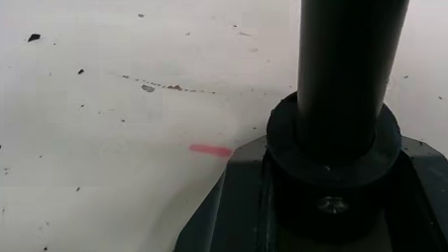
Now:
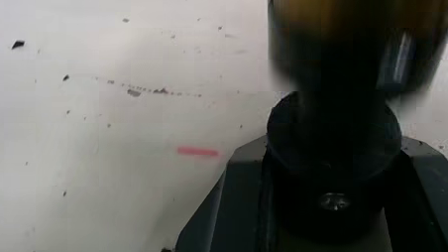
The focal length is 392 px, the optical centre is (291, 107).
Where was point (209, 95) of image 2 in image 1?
[223, 93]
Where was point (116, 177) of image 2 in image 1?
[129, 173]
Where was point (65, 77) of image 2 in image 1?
[80, 71]
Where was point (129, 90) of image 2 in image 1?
[143, 86]
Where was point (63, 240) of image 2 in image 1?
[75, 235]
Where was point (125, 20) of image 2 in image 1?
[140, 15]
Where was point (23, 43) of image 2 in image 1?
[39, 36]
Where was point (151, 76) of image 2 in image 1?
[165, 73]
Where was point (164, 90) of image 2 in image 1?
[178, 87]
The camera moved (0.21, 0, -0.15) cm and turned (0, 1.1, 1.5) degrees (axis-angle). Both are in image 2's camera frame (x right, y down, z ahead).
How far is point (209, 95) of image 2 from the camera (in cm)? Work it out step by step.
Match in image 1: (223, 93)
Lens distortion: small
Without the rotation = (223, 93) rotated by (0, -1.1, -1.5) degrees = (215, 95)
Disparity in x = 215 - 209 = 6 px, too small to triangulate
Estimated depth: about 12.1 cm
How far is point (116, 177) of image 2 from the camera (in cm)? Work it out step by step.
Match in image 1: (129, 173)
Lens distortion: small
Without the rotation = (129, 173) rotated by (0, -1.1, -1.5) degrees = (122, 178)
Disparity in x = 122 - 116 = 6 px, too small to triangulate
Estimated depth: about 10.1 cm
